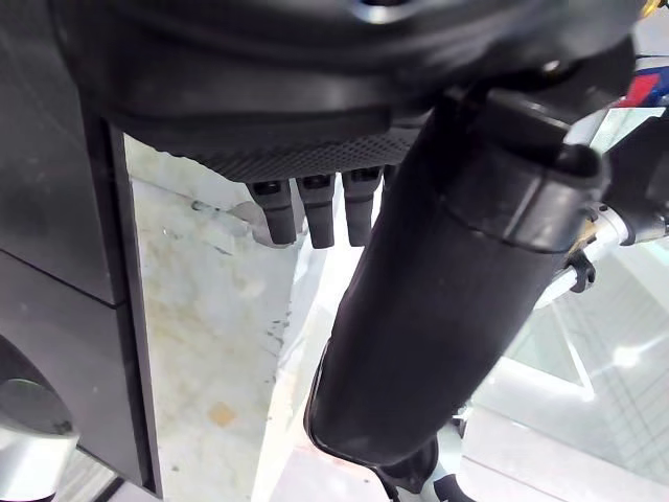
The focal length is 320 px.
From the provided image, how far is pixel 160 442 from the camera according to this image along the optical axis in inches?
18.52

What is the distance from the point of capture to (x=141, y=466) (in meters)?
0.540

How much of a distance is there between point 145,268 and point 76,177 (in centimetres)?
9.8

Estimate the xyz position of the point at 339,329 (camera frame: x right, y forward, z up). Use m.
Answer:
(-0.002, 0.069, -0.014)

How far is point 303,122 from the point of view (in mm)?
56

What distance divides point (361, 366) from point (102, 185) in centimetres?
31.8

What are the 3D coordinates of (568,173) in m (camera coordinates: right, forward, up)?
(0.031, 0.045, 0.013)

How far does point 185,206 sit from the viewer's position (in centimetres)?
24.7

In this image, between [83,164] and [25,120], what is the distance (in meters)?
0.072

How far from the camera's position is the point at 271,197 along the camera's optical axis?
0.429ft

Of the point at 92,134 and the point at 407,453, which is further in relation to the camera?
the point at 92,134

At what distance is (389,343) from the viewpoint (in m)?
0.060

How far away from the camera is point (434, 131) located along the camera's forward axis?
51mm

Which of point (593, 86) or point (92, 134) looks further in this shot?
point (92, 134)

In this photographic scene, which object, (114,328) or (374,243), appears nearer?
(374,243)

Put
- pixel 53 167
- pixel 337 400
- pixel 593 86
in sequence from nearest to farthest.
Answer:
pixel 593 86 → pixel 337 400 → pixel 53 167

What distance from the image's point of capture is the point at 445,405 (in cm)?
6.4

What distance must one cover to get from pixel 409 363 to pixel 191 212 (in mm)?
237

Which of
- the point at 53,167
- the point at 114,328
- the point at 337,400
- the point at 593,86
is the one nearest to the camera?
the point at 593,86

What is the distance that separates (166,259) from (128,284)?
8.8cm

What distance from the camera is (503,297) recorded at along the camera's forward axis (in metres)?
0.054

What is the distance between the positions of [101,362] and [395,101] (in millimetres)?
523

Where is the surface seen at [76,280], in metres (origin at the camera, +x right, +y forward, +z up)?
(-0.311, 0.360, -0.019)
